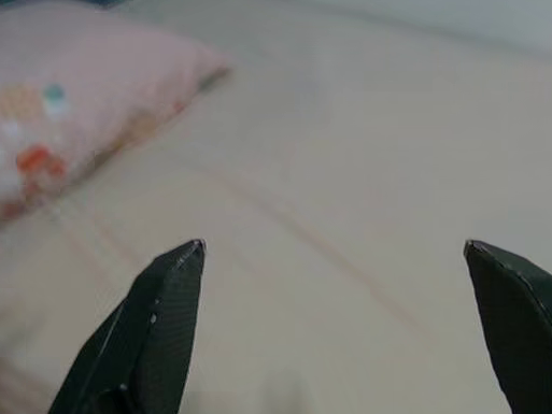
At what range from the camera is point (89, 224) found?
1.783ft

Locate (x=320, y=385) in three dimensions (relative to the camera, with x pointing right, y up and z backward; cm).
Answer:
(4.0, -16.0, -39.4)

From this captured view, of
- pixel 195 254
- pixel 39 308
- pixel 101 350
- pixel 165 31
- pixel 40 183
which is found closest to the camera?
pixel 101 350

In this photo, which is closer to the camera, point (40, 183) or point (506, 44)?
point (40, 183)

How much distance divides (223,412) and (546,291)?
0.357 metres

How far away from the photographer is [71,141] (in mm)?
566

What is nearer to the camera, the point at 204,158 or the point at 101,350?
the point at 101,350

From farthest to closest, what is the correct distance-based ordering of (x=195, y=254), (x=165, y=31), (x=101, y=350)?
(x=165, y=31)
(x=195, y=254)
(x=101, y=350)

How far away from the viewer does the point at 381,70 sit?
77.4 cm

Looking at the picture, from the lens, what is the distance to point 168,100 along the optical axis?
0.685 m

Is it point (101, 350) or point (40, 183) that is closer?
point (101, 350)

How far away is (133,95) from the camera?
0.632 meters

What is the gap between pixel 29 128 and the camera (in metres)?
0.539

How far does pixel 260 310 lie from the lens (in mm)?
448

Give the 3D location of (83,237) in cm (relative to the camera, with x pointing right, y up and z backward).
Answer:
(-22.6, -3.5, -52.9)

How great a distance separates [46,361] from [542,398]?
0.460m

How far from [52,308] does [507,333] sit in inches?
18.80

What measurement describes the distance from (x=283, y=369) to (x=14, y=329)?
27.5 centimetres

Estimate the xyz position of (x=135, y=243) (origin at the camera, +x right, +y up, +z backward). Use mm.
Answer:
(-162, -42, -516)

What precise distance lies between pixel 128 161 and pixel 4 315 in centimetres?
24.4

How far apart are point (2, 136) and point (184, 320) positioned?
1.731 feet

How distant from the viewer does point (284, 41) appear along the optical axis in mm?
840

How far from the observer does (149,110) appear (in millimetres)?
654
